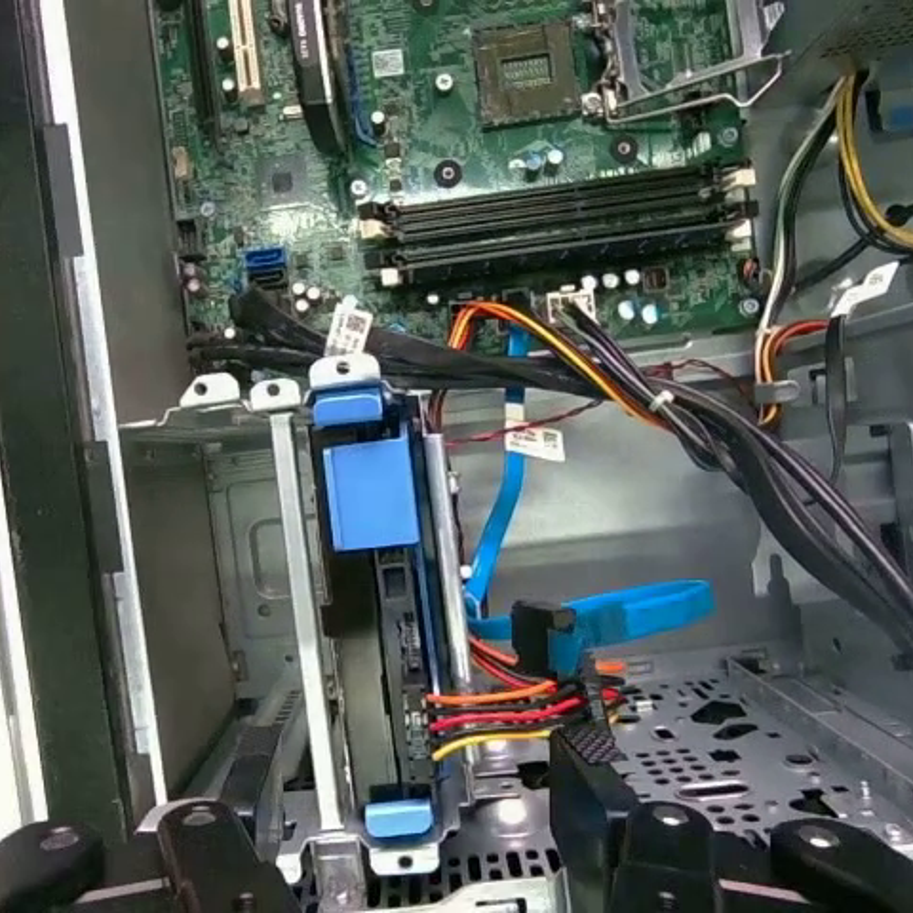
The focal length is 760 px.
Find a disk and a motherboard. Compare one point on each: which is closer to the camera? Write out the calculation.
Disk: pixel (404, 609), depth ≈ 19.3 cm
Motherboard: pixel (527, 115), depth ≈ 32.1 cm
Compare the depths: 19.3 < 32.1
Closer to the camera: disk
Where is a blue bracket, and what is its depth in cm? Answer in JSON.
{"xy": [352, 478], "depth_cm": 18.9}
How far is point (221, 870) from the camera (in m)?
0.097
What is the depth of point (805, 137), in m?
0.309
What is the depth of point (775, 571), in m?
0.280
